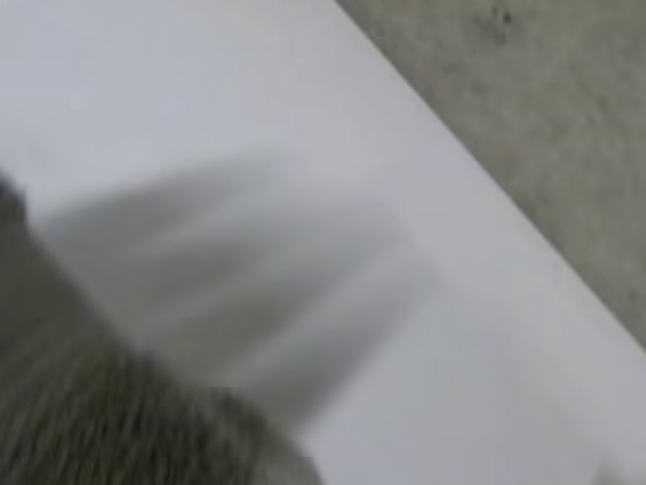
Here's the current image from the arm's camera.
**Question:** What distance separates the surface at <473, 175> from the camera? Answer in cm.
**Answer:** I'd say 53.3 centimeters.

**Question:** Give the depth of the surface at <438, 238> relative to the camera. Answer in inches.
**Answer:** About 16.2 inches from the camera.

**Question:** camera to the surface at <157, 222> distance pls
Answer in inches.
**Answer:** Depth: 10.5 inches.

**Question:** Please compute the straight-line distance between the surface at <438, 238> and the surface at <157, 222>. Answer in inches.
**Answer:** roughly 7.0 inches

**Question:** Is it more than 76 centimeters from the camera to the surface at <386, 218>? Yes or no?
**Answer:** No.

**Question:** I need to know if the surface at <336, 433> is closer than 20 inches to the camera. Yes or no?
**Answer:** Yes.

